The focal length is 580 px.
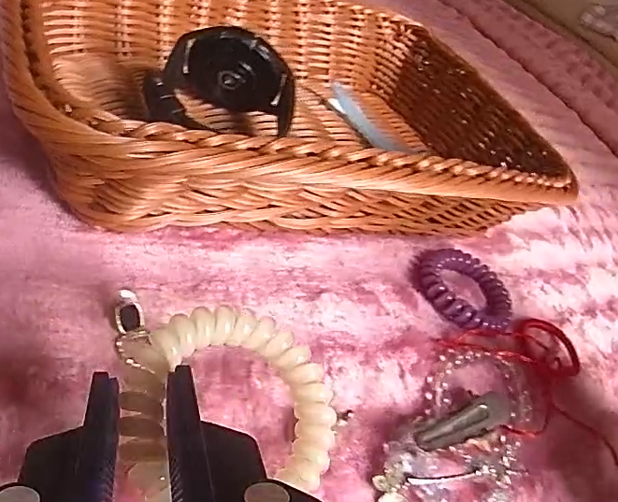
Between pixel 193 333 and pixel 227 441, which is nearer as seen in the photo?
pixel 227 441

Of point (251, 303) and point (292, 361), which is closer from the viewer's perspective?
point (292, 361)

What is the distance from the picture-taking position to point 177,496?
3.21 inches

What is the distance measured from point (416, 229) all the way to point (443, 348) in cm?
7.1

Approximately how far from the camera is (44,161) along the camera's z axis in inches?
8.49

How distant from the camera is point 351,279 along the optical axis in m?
0.247

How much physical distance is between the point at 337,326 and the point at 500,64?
2.195 feet

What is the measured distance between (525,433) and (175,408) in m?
0.180

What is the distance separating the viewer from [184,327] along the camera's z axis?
0.448ft

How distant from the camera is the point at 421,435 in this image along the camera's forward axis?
0.624ft

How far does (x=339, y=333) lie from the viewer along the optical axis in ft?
0.722

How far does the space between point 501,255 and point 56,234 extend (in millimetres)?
247

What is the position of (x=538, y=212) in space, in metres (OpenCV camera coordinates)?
(0.172, -0.027, 0.404)

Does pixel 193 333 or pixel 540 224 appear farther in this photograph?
pixel 540 224

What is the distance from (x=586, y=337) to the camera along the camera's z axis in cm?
31.0

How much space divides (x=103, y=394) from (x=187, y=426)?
0.068 ft

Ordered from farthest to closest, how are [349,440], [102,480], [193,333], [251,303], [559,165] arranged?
[559,165] → [251,303] → [349,440] → [193,333] → [102,480]

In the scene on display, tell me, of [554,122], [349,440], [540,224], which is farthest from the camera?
[554,122]

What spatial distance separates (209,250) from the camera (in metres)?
0.223

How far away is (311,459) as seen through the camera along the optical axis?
134 millimetres

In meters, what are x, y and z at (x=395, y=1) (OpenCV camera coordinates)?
(0.142, -0.351, 0.773)

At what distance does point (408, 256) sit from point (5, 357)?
0.627 ft

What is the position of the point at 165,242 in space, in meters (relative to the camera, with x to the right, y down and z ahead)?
(-0.054, -0.003, 0.215)
